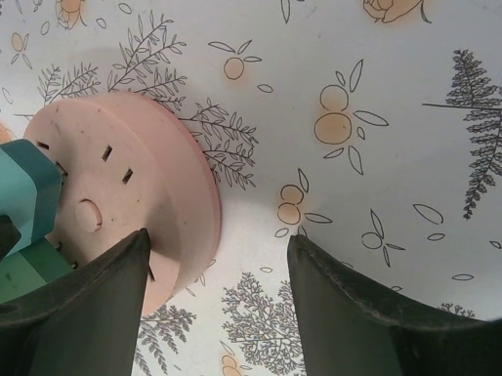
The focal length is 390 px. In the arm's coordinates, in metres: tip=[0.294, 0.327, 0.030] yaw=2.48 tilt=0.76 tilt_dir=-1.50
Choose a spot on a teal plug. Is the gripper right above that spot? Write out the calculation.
Teal plug: pixel (9, 179)
Where the gripper would land: (240, 227)
Gap right in the picture: about -0.061 m
Gap up in the picture: about 0.028 m
Picture right, in the arm's axes = (cos(yaw), sin(yaw)) = (cos(2.48), sin(2.48)) = (-0.789, 0.614)
Picture up, in the arm's axes = (-sin(yaw), cos(yaw)) = (-0.614, -0.789)
Move = gap right * picture right + gap up * picture up = -0.061 * (-0.789, 0.614) + 0.028 * (-0.614, -0.789) = (0.031, -0.060) m
New position = tip + move = (0.294, 0.327) + (0.031, -0.060) = (0.325, 0.267) m
Distance to move = sqrt(0.031^2 + (-0.060)^2) = 0.068 m
Lined up (within 0.02 m)? 0.068 >= 0.02, so no
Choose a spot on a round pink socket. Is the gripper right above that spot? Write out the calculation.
Round pink socket: pixel (135, 169)
Where the gripper would land: (240, 227)
Gap right in the picture: about -0.029 m
Gap up in the picture: about 0.028 m
Picture right, in the arm's axes = (cos(yaw), sin(yaw)) = (cos(2.48), sin(2.48)) = (-0.789, 0.614)
Picture up, in the arm's axes = (-sin(yaw), cos(yaw)) = (-0.614, -0.789)
Move = gap right * picture right + gap up * picture up = -0.029 * (-0.789, 0.614) + 0.028 * (-0.614, -0.789) = (0.006, -0.040) m
New position = tip + move = (0.294, 0.327) + (0.006, -0.040) = (0.300, 0.287) m
Distance to move = sqrt(0.006^2 + (-0.040)^2) = 0.040 m
Lined up (within 0.02 m)? 0.040 >= 0.02, so no
